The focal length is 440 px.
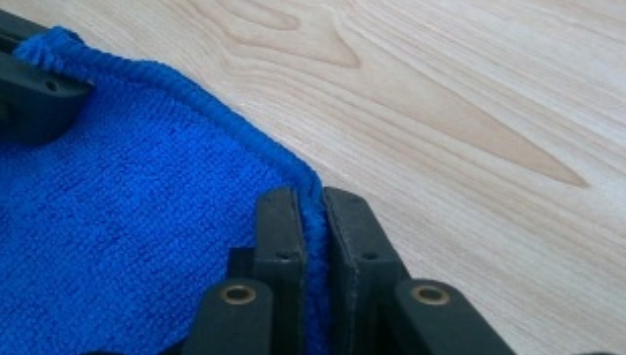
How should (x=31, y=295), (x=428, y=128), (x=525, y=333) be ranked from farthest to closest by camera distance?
(x=428, y=128)
(x=525, y=333)
(x=31, y=295)

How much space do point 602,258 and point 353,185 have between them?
6.5 centimetres

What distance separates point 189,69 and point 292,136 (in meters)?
0.042

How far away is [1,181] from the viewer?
0.099m

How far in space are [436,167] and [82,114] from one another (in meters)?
0.097

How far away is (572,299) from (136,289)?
10.4cm

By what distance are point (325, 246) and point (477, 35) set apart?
0.099m

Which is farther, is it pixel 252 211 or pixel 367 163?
pixel 367 163

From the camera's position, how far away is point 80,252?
91 millimetres

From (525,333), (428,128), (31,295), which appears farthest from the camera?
(428,128)

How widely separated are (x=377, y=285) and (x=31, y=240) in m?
0.075

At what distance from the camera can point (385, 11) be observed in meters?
0.154

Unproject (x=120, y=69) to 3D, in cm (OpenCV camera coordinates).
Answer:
(-5.0, -2.8, 11.1)

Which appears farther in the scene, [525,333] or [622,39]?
[622,39]

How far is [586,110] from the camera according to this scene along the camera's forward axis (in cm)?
13.9

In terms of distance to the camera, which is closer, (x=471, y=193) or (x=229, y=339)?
(x=229, y=339)

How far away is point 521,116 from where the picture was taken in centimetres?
13.7

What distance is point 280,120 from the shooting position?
0.436ft

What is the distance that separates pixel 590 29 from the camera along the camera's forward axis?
15.3cm

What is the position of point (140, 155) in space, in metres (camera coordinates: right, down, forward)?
(-0.043, -0.006, 0.106)

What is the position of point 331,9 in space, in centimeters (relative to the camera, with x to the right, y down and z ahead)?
(0.6, -5.7, 15.4)

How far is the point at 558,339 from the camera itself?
0.356 feet

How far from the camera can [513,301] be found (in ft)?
0.368
